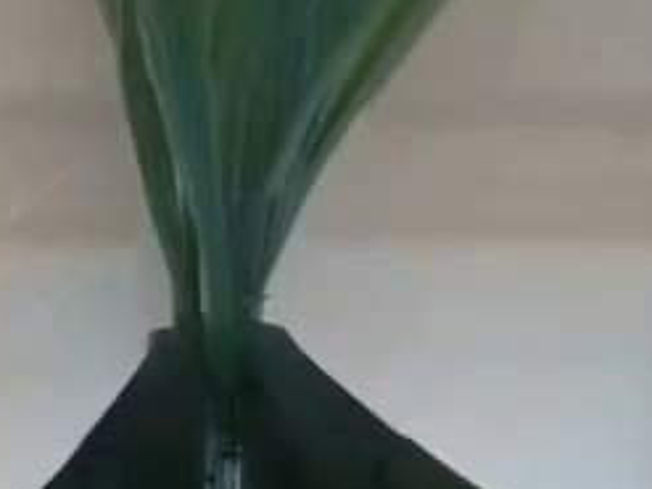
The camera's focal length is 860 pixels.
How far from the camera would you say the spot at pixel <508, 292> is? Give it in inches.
Estimated at 5.8 inches.
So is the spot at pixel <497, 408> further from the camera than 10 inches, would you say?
No.
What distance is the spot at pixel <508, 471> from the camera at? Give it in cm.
Maybe 16.9 centimeters.
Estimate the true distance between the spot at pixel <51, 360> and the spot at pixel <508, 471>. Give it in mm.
Straight line: 88 millimeters.
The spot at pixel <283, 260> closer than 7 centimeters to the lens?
No.
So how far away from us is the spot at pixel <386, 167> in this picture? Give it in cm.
13.1 centimeters or so.
